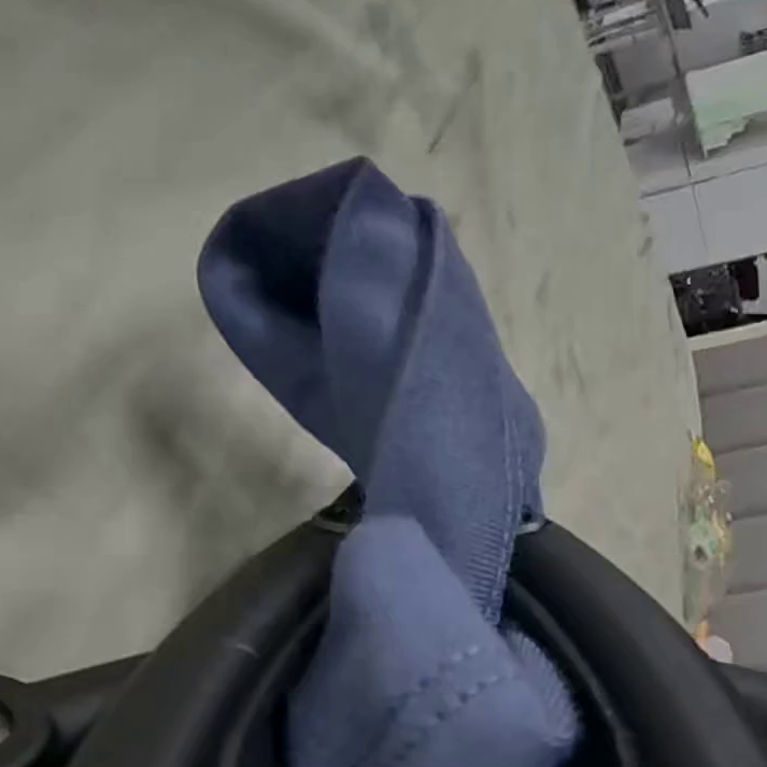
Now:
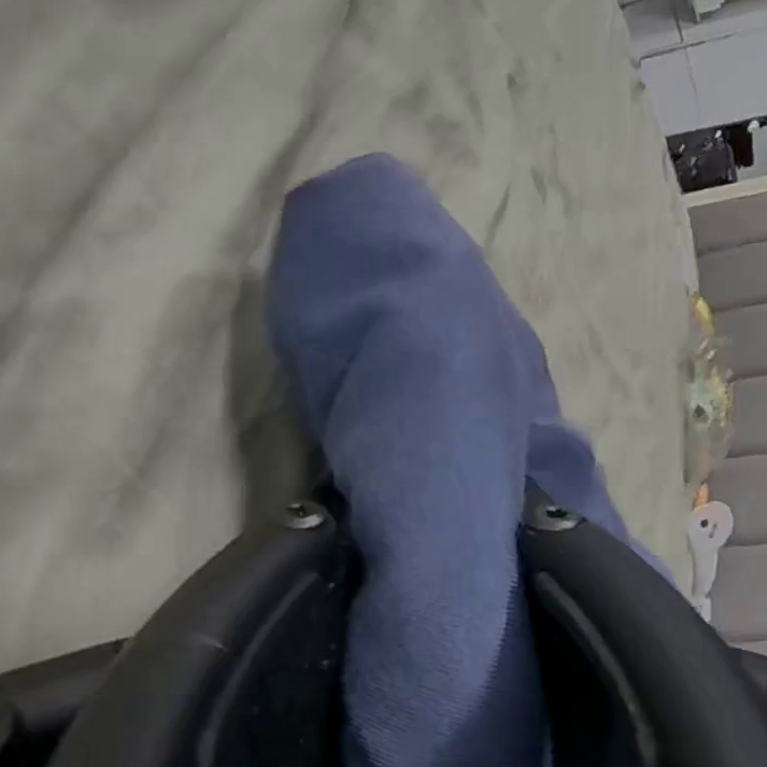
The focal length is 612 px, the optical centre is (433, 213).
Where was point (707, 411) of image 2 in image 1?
[707, 552]
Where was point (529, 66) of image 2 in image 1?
[554, 268]
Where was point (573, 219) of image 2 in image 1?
[586, 399]
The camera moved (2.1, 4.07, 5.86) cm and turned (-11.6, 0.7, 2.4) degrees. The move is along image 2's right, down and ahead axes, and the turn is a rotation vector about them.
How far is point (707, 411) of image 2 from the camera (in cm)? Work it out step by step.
Match in image 1: (707, 552)
Lens distortion: too large to triangulate
Estimated depth ≈ 80.3 cm
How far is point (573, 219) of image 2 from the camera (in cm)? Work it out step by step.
Match in image 1: (586, 399)
Lens distortion: too large to triangulate
Estimated depth ≈ 40.6 cm
